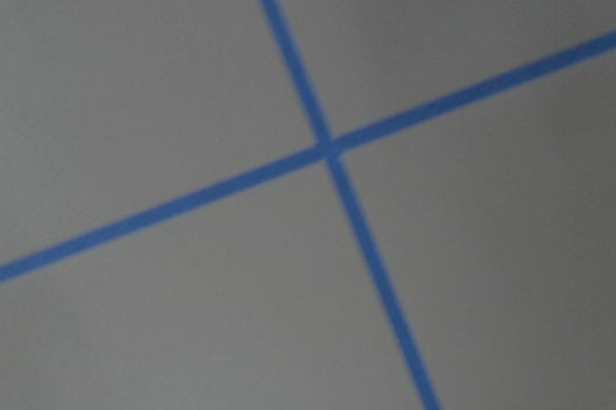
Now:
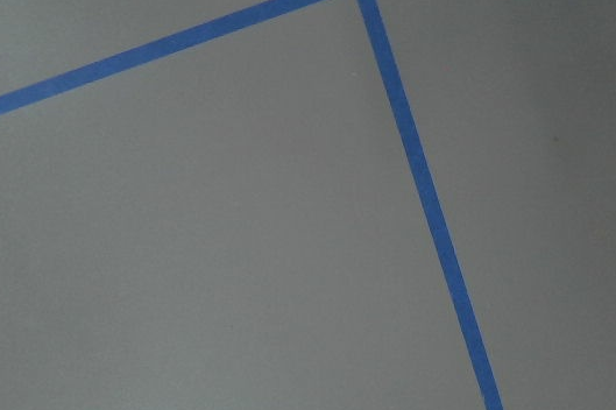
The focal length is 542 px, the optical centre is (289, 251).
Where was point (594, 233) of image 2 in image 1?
[544, 394]
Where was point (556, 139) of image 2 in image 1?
[502, 307]
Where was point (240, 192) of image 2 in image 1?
[204, 368]
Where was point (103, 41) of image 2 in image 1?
[68, 234]
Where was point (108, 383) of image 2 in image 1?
out of view
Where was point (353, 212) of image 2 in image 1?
[312, 383]
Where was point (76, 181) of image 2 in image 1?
[49, 363]
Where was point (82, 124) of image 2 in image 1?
[52, 310]
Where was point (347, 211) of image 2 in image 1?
[306, 382]
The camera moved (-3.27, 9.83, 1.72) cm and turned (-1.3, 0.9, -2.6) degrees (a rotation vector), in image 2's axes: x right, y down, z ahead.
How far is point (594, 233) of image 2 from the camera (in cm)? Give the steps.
Match in image 1: (544, 394)
Lens distortion: small
With the camera's turn undone = (544, 394) rotated by (1.3, -0.9, 2.6) degrees = (526, 391)
Disparity in y = 391 - 233 = 158 px
Pixels from centre = 391 - 251 = 140 px
Depth = (focal length × move down - pixels from centre × move ahead) / disparity = (542 × 9.83 - 140 × 1.72) / 158 = (5327.86 - 240.8) / 158 = 5087.06 / 158 = 32.2 cm
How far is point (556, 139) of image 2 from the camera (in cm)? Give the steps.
Match in image 1: (502, 307)
Lens distortion: small
With the camera's turn undone = (502, 307) rotated by (1.3, -0.9, 2.6) degrees = (489, 304)
Disparity in y = 304 - 139 = 165 px
Pixels from centre = 304 - 251 = 53 px
Depth = (focal length × move down - pixels from centre × move ahead) / disparity = (542 × 9.83 - 53 × 1.72) / 165 = (5327.86 - 91.16) / 165 = 5236.7 / 165 = 31.7 cm
